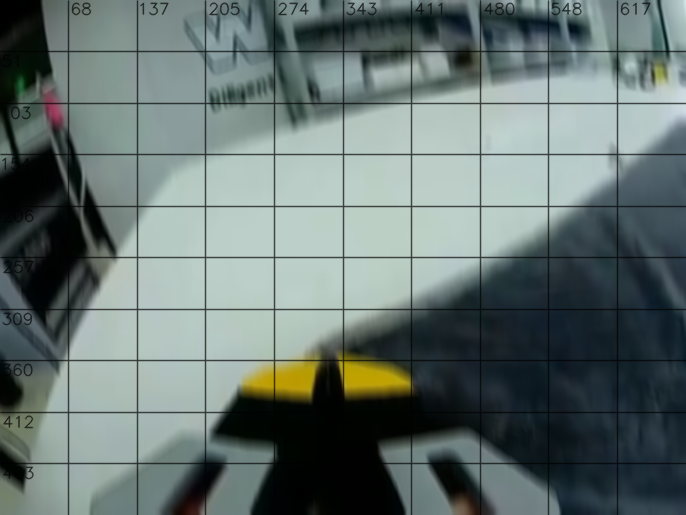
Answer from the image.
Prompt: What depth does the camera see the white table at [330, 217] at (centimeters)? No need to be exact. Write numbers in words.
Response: Twenty-eight centimetres.

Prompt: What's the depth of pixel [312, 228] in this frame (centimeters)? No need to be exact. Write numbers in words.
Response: Twenty-eight centimetres.

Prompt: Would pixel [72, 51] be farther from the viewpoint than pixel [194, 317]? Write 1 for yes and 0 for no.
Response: 1

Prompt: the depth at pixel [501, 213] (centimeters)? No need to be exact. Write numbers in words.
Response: Twenty-three centimetres.

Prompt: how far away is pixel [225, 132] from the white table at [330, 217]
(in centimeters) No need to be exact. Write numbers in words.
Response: Two hundred thirty centimetres.

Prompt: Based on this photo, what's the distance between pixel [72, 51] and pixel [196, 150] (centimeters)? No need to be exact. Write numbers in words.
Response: One hundred thirty-two centimetres.

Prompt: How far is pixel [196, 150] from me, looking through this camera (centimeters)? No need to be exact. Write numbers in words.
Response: Two hundred eighteen centimetres.

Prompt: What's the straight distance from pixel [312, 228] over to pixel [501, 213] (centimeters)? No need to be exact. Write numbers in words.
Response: Sixteen centimetres.

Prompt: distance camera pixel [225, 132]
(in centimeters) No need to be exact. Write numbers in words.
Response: Two hundred twenty-one centimetres.

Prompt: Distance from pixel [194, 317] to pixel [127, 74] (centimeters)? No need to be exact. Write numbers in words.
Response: Two hundred thirty-five centimetres.

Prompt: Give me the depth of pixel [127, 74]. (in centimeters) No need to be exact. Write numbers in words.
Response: One hundred sixty centimetres.

